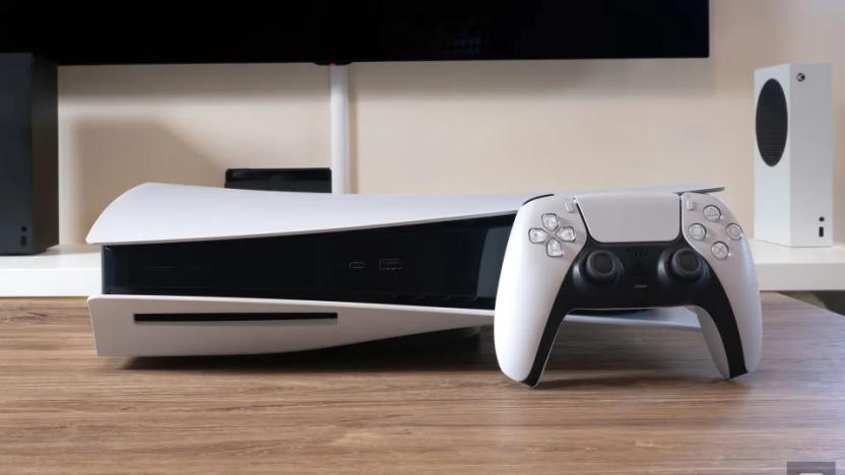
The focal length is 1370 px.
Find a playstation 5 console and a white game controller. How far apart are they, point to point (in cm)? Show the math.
Playstation 5 console: at (301, 270), depth ~ 83.1 cm
White game controller: at (626, 272), depth ~ 77.8 cm
Offset across the image ~ 19.0 cm
Depth offset = 83.1 - 77.8 = 5.3 cm
Straight-line distance = sqrt(offset across the image**2 + depth offset**2) = sqrt(19.0**2 + 5.3**2) = 19.7 cm
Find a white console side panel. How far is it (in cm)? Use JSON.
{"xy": [285, 213], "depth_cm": 85.6}
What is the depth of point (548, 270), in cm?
77.7
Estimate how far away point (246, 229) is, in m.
0.823
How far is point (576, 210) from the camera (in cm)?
78.7
